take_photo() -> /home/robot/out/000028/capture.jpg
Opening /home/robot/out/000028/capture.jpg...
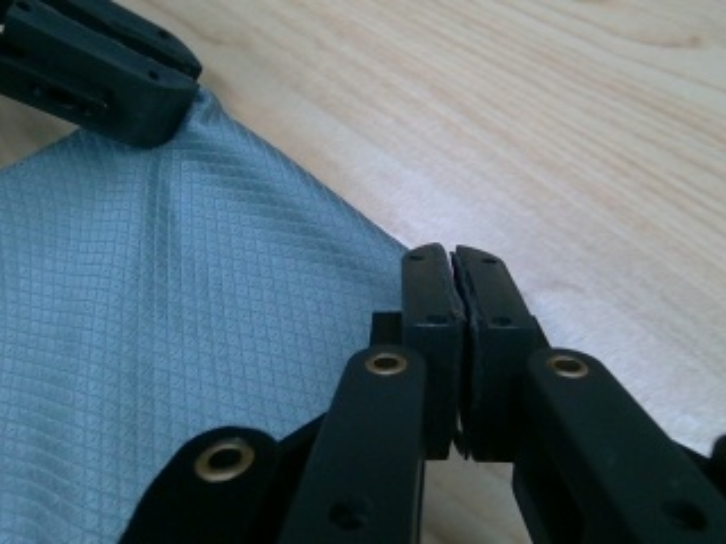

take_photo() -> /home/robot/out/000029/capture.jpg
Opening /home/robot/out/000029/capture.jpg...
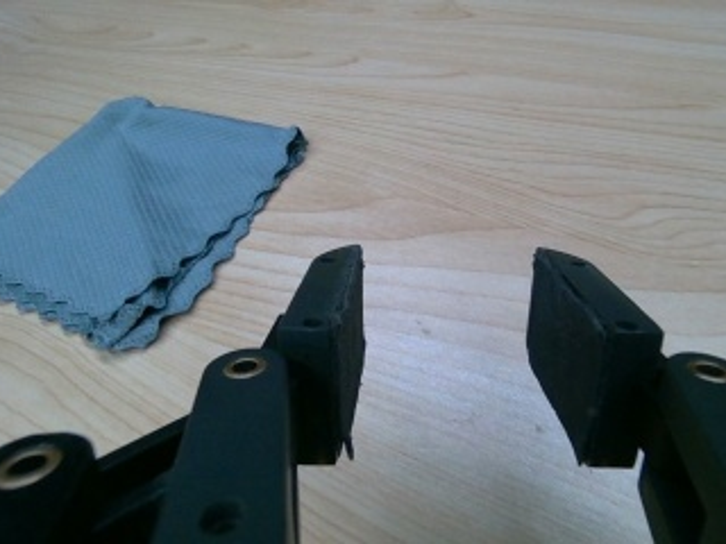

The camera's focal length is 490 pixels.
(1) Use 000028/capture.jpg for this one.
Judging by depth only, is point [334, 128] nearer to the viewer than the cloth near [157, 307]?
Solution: No.
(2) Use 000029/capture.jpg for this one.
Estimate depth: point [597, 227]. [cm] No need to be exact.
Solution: 17
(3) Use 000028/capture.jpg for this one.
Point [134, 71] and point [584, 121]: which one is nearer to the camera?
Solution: point [134, 71]
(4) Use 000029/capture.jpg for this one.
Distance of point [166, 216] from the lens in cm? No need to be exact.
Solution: 22
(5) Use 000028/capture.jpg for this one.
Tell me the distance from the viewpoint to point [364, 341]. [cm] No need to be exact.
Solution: 10
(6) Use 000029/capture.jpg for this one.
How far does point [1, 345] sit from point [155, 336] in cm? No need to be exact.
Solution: 6
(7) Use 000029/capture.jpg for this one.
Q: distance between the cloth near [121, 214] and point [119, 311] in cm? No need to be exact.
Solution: 6
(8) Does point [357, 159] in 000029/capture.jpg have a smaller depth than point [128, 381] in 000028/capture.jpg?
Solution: No.
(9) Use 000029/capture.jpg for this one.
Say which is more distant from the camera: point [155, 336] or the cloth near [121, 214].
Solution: cloth near [121, 214]
